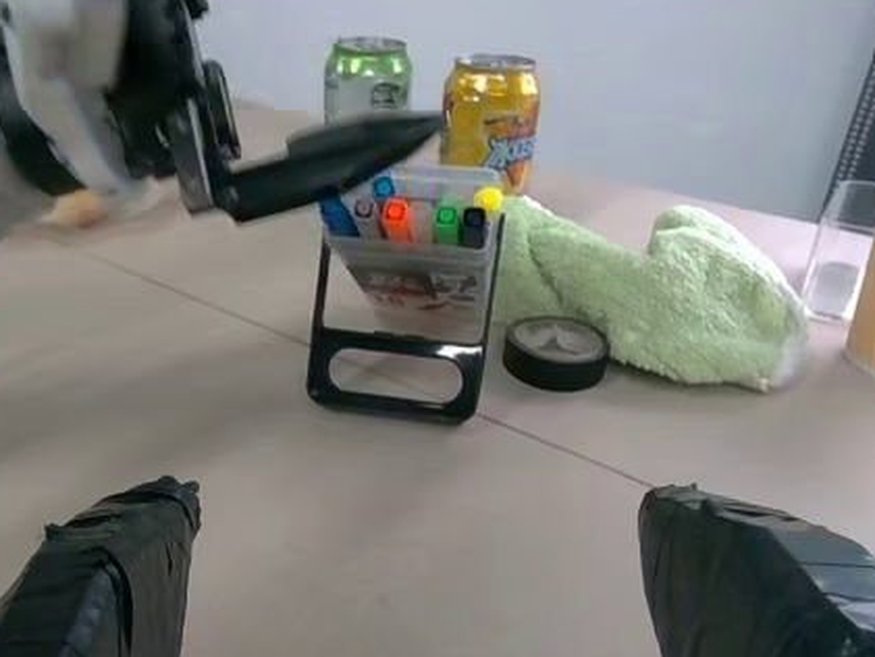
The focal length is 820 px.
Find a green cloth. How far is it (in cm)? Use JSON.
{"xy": [653, 296], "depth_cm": 37.7}
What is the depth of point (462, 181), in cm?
31.4
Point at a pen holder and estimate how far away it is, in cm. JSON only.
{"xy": [402, 300], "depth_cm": 38.6}
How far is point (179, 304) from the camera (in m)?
0.45
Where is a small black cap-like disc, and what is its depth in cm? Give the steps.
Position in the image: (555, 352)
Edge pixels: (504, 354), (607, 354)
Apparent size = 607 - 504 = 103 px
True size ~ 4.7 cm
Distance from the camera = focal length * true size / apparent size = 820 * 4.7 / 103 = 37.4 cm
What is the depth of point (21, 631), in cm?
6.4
